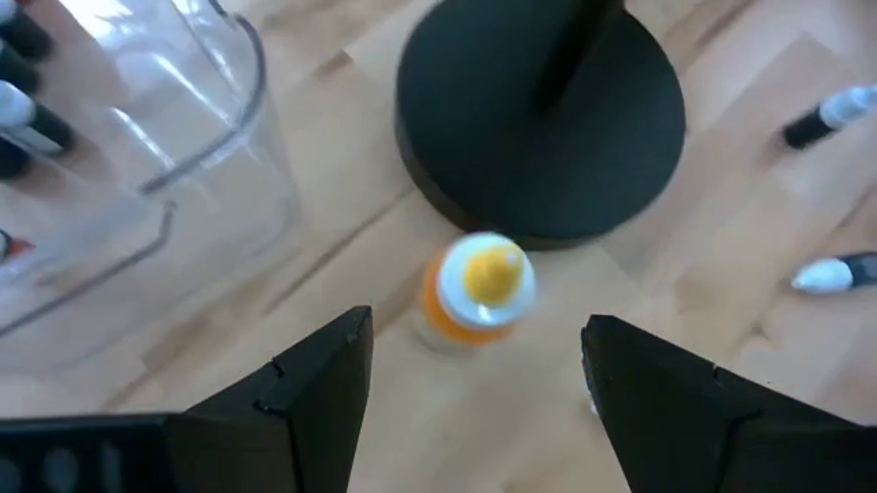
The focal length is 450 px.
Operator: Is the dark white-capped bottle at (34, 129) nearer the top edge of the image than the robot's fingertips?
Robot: yes
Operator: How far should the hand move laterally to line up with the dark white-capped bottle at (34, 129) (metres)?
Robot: 0.190 meters left
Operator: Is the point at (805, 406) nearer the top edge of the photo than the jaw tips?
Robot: no
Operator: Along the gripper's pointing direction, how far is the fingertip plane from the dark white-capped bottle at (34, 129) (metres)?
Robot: 0.103 meters
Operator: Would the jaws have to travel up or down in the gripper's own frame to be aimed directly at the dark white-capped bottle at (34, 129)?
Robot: up
